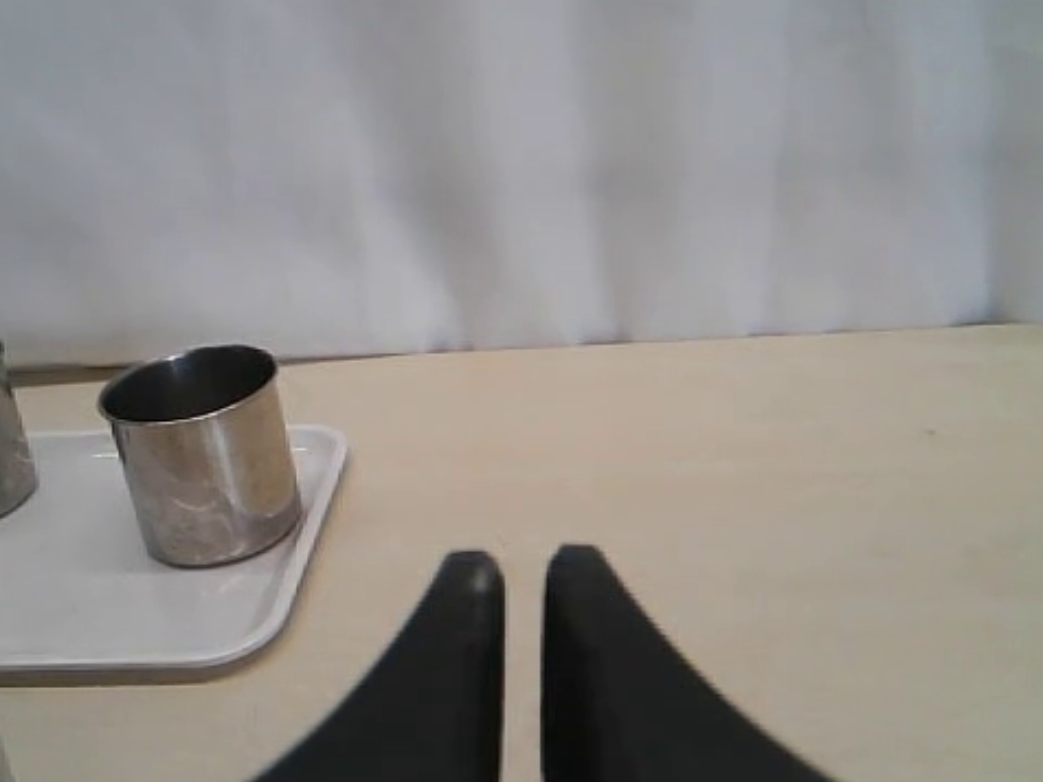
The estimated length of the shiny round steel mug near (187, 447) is 11 cm.
